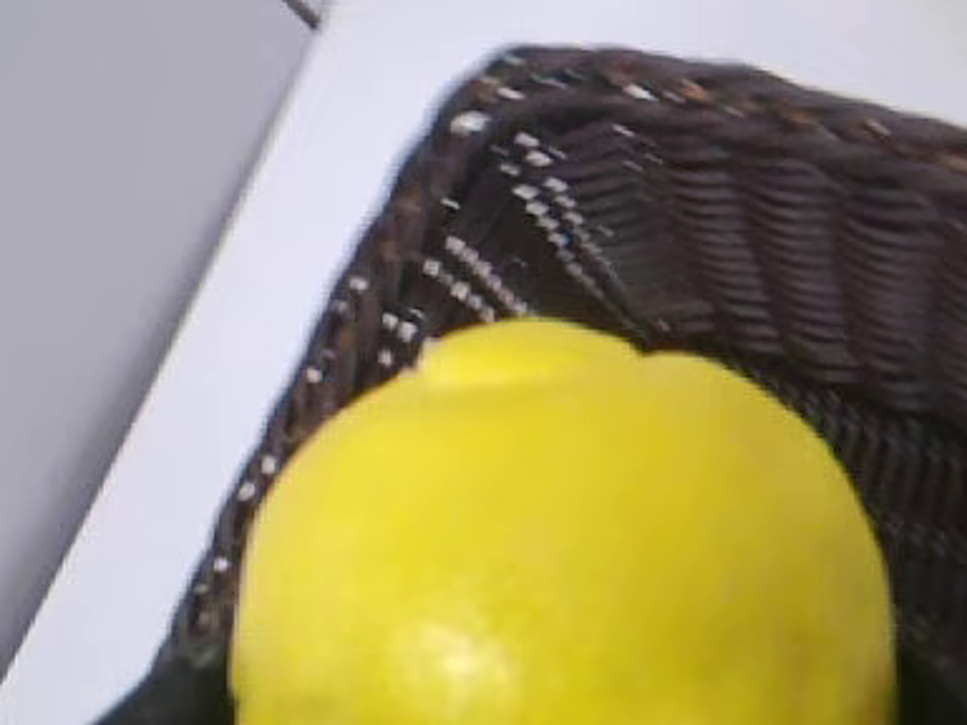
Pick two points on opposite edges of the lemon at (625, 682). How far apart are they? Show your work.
Actual span: about 5.7 cm
Edges: (230, 682), (895, 682)
Apparent span = 895 - 230 = 665 px
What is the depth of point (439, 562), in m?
0.095
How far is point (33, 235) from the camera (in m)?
0.451
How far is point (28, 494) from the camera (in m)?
0.471
